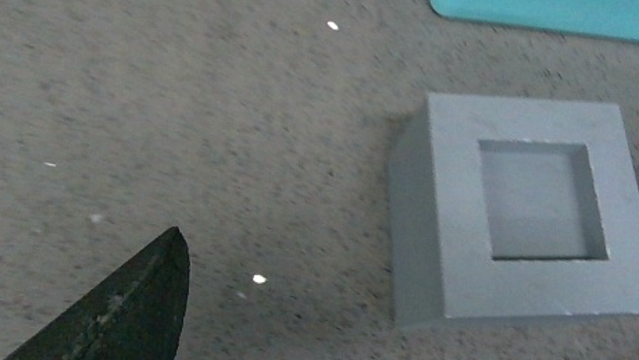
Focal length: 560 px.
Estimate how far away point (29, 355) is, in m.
0.069
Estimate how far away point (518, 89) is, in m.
0.337
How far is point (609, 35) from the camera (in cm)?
35.7
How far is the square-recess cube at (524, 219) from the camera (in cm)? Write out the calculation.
Physical size ≈ 9.1 cm
Edge pixels: (519, 99), (529, 320)
Size in pixels = √((529 − 519)² + (320 − 99)²) = 221 px
Distance = focal length × physical size ÷ size in pixels = 560 × 9.1 ÷ 221 = 23.1 cm
